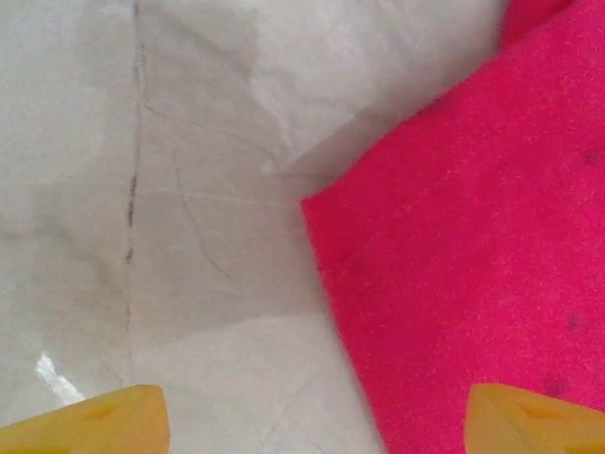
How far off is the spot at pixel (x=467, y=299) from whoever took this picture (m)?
0.124
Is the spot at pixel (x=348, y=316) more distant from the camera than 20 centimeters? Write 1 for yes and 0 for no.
0
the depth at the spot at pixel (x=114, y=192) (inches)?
4.0
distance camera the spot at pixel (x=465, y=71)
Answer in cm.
11.0
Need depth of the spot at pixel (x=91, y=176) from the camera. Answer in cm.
9.9
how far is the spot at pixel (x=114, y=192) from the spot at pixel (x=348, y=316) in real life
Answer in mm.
56
